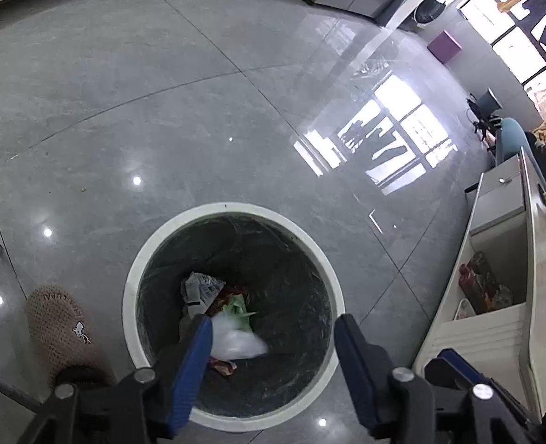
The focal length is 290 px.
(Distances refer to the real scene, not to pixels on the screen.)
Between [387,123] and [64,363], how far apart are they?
134.0 cm

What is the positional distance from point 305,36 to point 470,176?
1.246m

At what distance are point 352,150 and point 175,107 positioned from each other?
58.3cm

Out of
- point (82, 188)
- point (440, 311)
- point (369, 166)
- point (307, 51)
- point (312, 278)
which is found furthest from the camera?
point (307, 51)

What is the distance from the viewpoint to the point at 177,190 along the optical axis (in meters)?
0.596

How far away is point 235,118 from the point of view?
754 millimetres

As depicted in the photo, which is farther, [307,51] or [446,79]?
[446,79]

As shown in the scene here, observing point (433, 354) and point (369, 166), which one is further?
point (369, 166)

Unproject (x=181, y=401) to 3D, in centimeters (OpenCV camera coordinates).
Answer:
(-2.9, 5.6, 7.4)

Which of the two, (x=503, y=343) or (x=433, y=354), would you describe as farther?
(x=433, y=354)

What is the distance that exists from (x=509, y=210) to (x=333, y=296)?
798mm

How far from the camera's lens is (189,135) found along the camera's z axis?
667mm

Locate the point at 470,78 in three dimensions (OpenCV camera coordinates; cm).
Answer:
(247.1, -188.1, 264.4)

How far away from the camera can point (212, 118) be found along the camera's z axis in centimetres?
71.8

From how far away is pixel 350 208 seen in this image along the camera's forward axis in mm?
806

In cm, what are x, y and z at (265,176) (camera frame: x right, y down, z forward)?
(-1.9, -11.4, 71.6)

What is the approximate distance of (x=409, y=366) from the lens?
684 mm

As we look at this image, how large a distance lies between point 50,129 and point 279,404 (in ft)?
2.409

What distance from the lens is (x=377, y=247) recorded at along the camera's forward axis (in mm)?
797

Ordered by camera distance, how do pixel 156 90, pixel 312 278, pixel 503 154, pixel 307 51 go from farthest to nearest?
1. pixel 503 154
2. pixel 307 51
3. pixel 156 90
4. pixel 312 278

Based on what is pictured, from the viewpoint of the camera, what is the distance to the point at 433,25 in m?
2.557

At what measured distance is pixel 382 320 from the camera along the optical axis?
702 millimetres

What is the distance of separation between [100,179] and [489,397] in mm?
657
